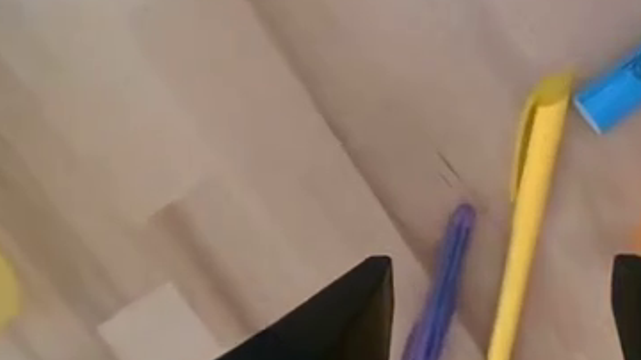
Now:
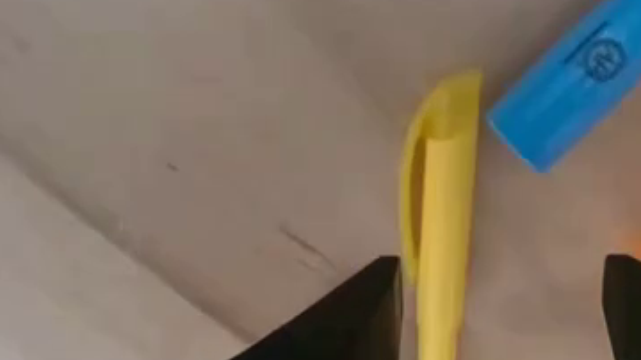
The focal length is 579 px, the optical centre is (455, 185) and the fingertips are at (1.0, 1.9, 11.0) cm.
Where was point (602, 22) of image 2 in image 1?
out of view
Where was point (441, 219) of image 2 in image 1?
[537, 162]
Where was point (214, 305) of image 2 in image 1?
[386, 200]
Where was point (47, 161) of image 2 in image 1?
[324, 93]
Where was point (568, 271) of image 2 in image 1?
[611, 213]
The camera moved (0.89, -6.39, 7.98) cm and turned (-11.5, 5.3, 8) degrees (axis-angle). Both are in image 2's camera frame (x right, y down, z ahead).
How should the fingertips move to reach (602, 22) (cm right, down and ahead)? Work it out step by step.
In image 1: out of view, so can't triangulate
Estimated depth ≈ 11.6 cm
Right of the camera = (x − centre x) × depth / focal length = (602 − 455) × 11.6 / 579 = 2.9 cm
Down from the camera = (y − centre y) × depth / focal length = (22 − 185) × 11.6 / 579 = -3.3 cm
Offset = (right, down, depth) − fingertips = (2.9, -3.3, 11.6) − (1.0, 1.9, 11.0) = (1.9, -5.2, 0.6) cm
Between the fingers? no
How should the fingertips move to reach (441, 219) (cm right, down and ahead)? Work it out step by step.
In image 1: (537, 162)
Lens distortion: small
Corrected for the turn = (537, 162) rotated by (11.5, -5.3, -8) degrees = (472, 36)
Parallax in y = 36 − 219 = -183 px
Pixels from centre = 36 − 185 = -149 px
Depth = (focal length × move down − pixels from centre × move ahead) / parallax = (579 × (-6.39) − (-149) × 7.98) / (-183) = (-3699.81 − (-1189.02)) / (-183) = -2510.79 / (-183) = 13.7 cm
Right of the camera = (x − centre x) × depth / focal length = (441 − 455) × 13.7 / 579 = -0.3 cm
Down from the camera = (y − centre y) × depth / focal length = (219 − 185) × 13.7 / 579 = 0.8 cm
Offset = (right, down, depth) − fingertips = (-0.3, 0.8, 13.7) − (1.0, 1.9, 11.0) = (-1.3, -1.1, 2.7) cm
Between the fingers? no
